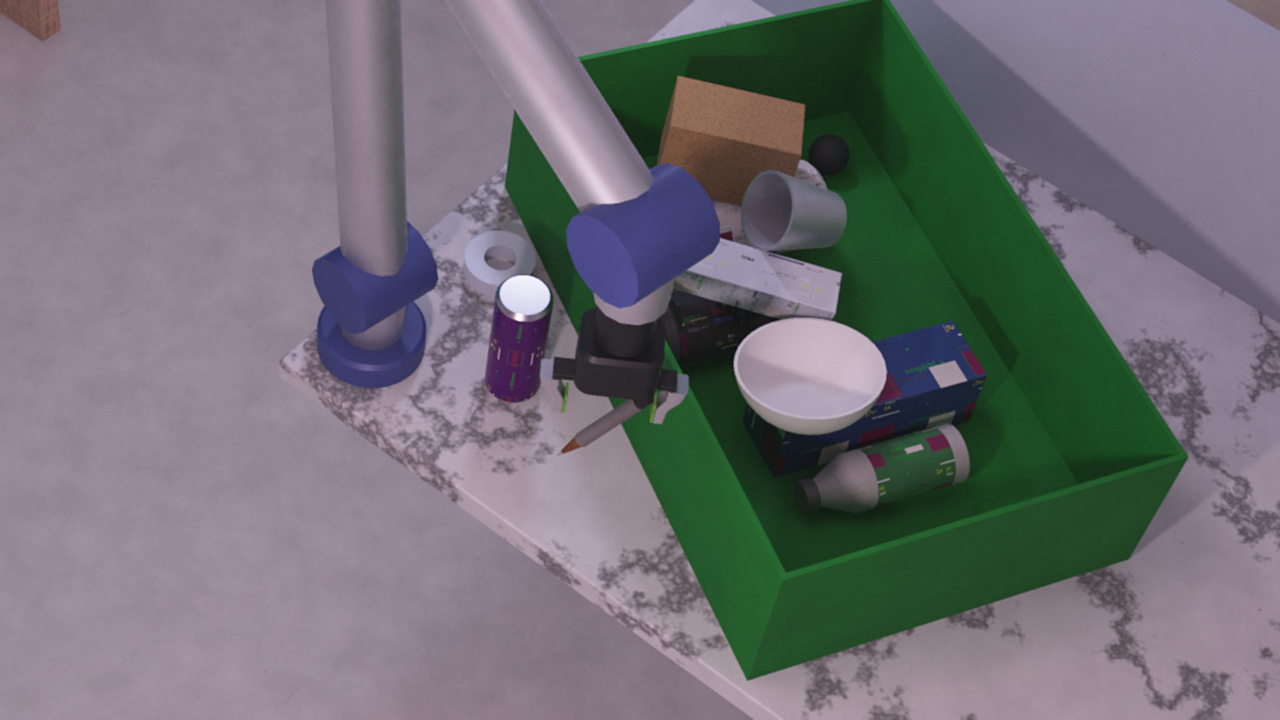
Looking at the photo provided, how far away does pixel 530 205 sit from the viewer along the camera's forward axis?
2177 mm

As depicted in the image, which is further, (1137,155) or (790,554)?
(1137,155)

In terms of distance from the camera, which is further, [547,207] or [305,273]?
[305,273]

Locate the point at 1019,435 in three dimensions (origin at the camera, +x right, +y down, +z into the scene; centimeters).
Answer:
(36.8, 7.3, 213.2)

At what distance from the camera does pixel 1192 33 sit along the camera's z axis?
211.1 centimetres

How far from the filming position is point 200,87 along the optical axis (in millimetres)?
3166

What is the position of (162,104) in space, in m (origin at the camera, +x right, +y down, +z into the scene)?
(-0.681, -0.364, 3.136)

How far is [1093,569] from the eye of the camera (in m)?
2.049

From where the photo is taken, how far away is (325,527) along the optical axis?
2.749 metres

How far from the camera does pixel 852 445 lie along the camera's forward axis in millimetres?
2074

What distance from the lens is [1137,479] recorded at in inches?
75.76

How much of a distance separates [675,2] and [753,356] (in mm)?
1489

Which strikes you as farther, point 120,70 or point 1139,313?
point 120,70

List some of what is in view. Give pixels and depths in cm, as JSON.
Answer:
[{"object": "marker", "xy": [606, 424], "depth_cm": 181.7}, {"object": "box", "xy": [763, 283], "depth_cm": 202.8}]

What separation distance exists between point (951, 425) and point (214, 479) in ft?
3.585

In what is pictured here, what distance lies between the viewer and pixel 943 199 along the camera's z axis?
2.219 metres

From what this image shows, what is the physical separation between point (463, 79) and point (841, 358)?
4.444 ft

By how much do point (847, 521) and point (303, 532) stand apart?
3.049ft
